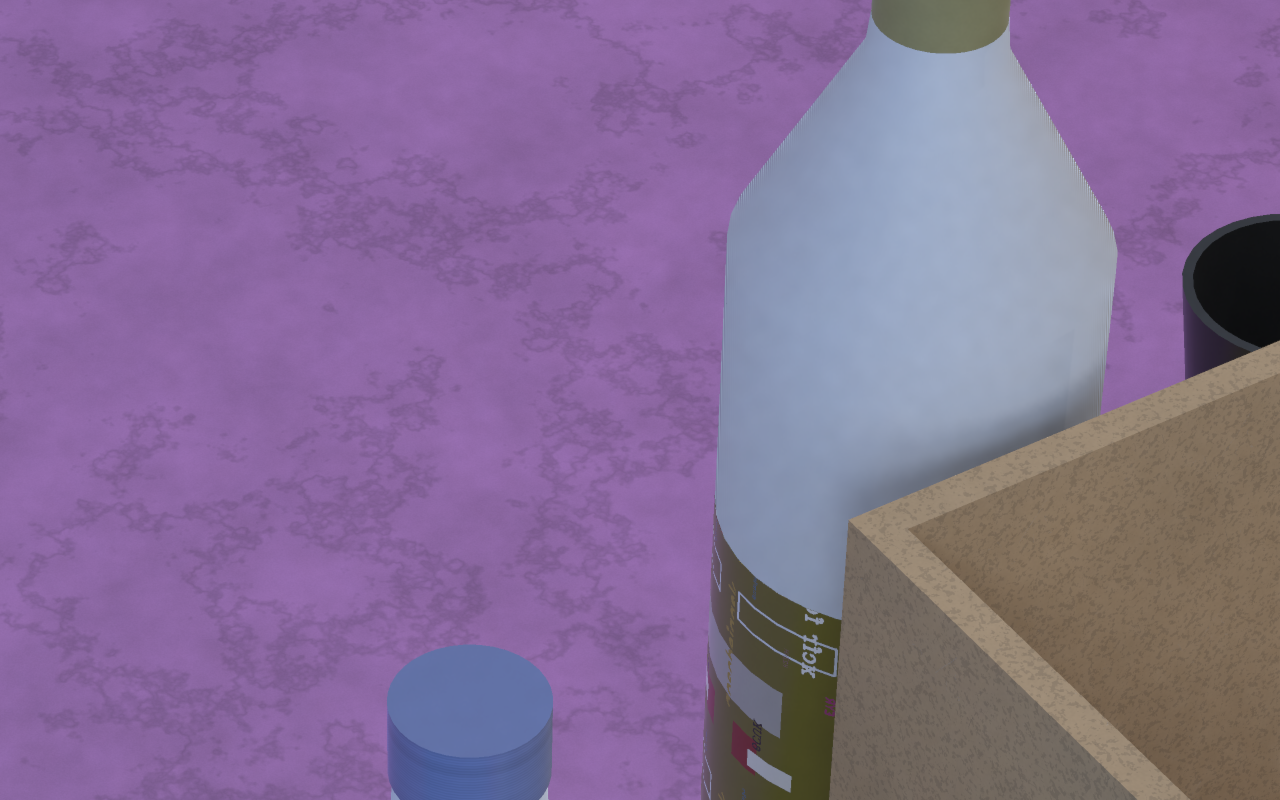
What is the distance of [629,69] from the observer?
2.73 metres

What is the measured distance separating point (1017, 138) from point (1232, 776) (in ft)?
0.62

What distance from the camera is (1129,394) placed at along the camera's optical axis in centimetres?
252.0

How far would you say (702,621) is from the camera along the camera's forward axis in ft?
7.80

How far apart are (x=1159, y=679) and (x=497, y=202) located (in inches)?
59.88

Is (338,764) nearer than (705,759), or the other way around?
(705,759)

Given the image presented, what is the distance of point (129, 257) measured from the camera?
2.59 m

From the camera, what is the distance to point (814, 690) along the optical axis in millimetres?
1141

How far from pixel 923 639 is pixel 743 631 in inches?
4.50

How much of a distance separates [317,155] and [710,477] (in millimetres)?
337

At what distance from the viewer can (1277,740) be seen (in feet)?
3.86

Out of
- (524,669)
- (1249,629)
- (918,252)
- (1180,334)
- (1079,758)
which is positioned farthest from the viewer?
(1180,334)

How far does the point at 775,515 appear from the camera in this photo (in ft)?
3.67

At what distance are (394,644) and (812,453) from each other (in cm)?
127.4

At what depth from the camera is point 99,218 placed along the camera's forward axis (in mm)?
2613

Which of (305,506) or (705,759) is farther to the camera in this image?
(305,506)

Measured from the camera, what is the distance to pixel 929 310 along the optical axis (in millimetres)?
1071

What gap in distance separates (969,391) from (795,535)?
62mm

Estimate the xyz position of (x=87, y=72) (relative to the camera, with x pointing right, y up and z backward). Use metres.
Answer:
(-0.305, 0.181, -2.716)

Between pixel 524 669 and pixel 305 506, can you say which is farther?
pixel 305 506

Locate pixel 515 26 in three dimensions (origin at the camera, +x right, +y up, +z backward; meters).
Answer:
(-0.070, 0.210, -2.761)

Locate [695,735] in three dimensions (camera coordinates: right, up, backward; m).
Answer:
(0.026, -0.158, -2.314)

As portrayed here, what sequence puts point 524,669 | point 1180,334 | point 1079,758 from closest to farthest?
point 524,669 < point 1079,758 < point 1180,334
